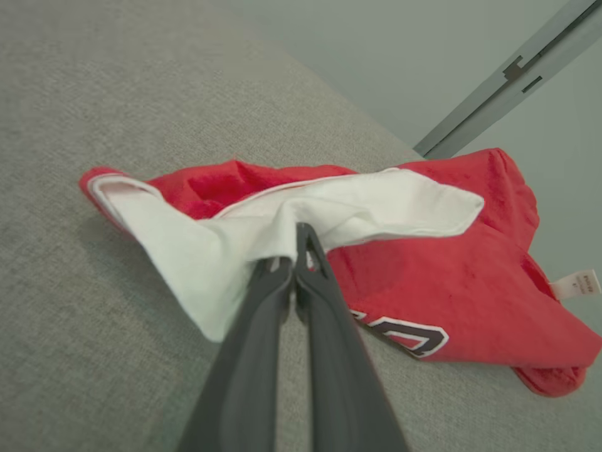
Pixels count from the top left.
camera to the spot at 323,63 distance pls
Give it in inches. 23.5 inches
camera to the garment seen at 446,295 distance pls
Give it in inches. 7.1 inches
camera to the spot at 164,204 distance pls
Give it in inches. 4.0 inches
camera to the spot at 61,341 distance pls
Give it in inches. 4.0 inches
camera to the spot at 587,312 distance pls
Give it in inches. 14.5 inches
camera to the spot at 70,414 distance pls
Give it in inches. 3.7 inches
